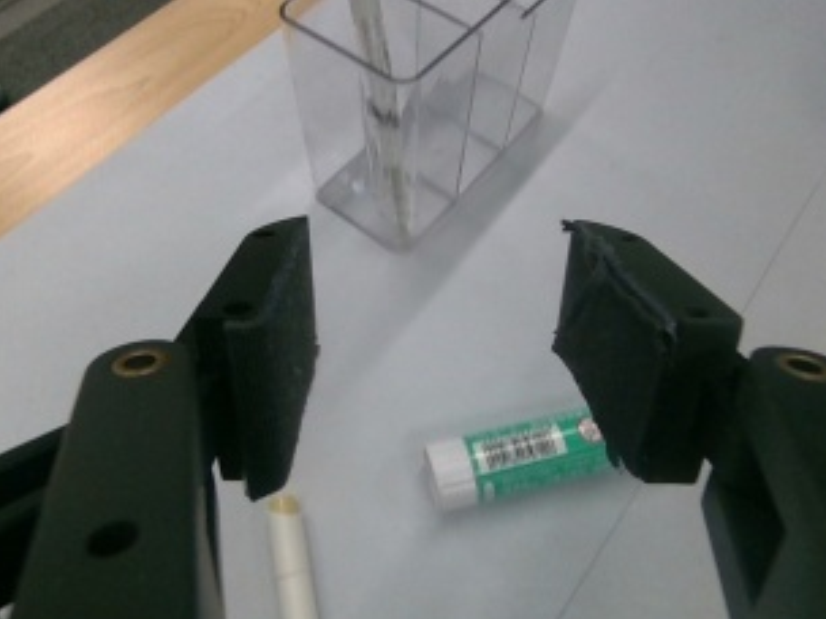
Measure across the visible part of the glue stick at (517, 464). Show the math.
Real span ≈ 2.4 cm
Edge pixels: (508, 426), (525, 492)
Apparent span = sqrt((525 - 508)^2 + (492 - 426)^2) = 68 px
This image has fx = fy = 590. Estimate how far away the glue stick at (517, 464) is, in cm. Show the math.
Depth = focal length * real span / apparent span = 590 * 2.4 / 68 = 20.8 cm
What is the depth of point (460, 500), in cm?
21.0
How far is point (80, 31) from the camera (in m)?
1.309
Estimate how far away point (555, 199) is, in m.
0.294
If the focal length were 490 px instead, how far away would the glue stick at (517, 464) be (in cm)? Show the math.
Depth = focal length * real span / apparent span = 490 * 2.4 / 68 = 17.3 cm
